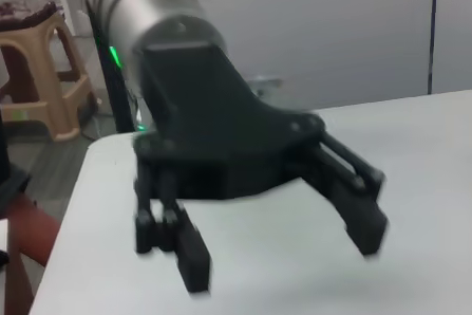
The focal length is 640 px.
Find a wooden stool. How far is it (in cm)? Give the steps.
Position in the image: (21, 30)
Edge pixels: (31, 7), (54, 139)
Size in pixels = √((54 - 31)² + (139 - 7)²) = 134 px
Real size ≈ 47.2 cm
Depth = focal length × real size / size in pixels = 640 × 47.2 / 134 = 225.4 cm
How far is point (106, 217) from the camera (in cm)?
59.1
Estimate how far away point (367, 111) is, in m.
0.710
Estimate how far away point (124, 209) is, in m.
0.598
